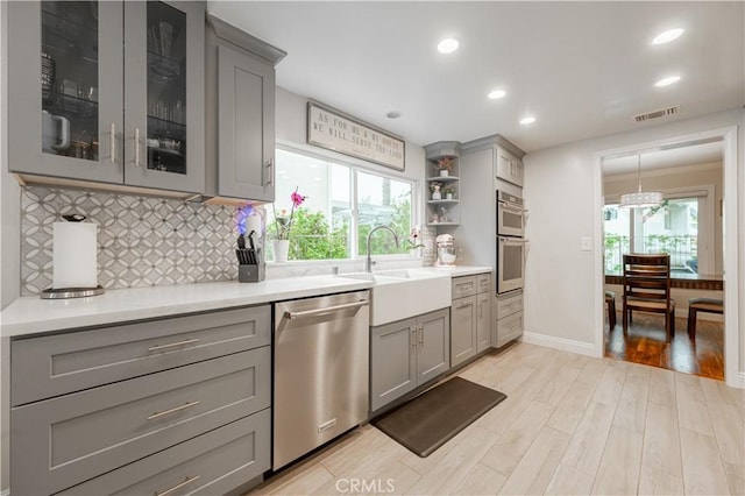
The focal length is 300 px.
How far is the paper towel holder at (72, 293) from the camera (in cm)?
124.0
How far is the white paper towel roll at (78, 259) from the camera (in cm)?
127.4
